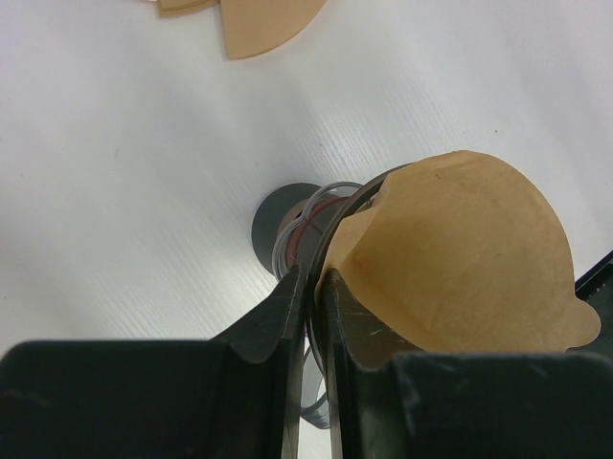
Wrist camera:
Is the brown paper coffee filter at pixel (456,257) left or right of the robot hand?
right
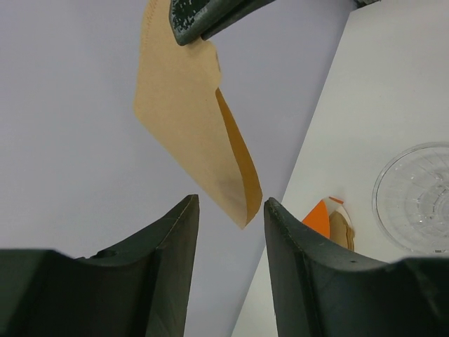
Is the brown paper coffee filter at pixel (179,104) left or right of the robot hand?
left
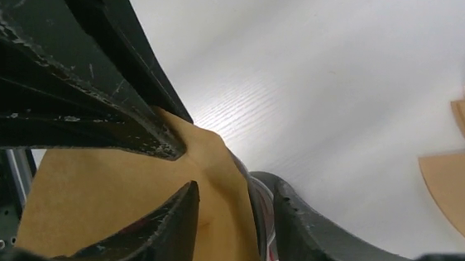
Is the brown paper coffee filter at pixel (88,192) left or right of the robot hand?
left
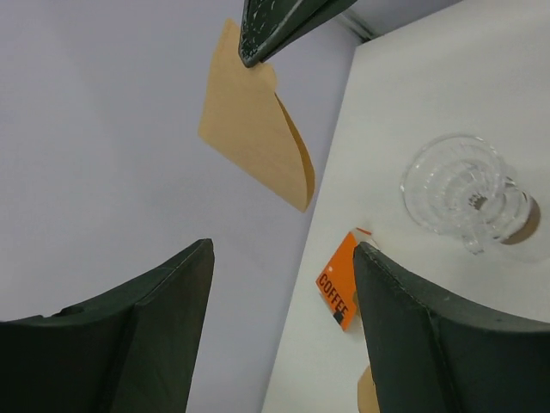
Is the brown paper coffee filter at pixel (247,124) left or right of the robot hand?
left
